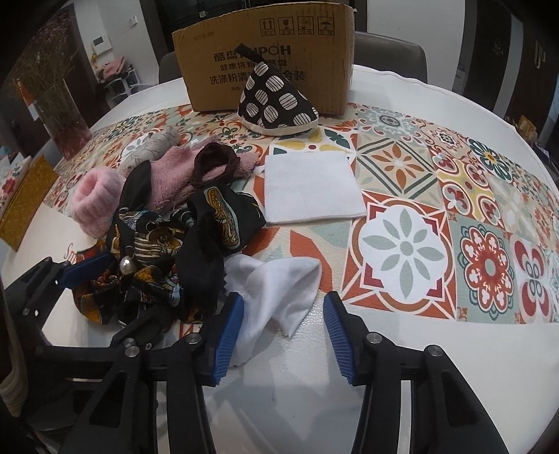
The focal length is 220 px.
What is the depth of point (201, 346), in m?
0.07
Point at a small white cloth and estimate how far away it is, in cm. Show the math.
Position in the image: (305, 186)
Edge pixels: (264, 189), (357, 183)
Size in the image = √((357 - 264)² + (189 - 183)²) = 93 px
Physical size ≈ 7.7 cm
Distance from the camera = focal length × physical size / size in the image = 220 × 7.7 / 93 = 18.2 cm
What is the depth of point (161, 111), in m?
0.34
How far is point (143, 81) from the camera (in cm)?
120.9
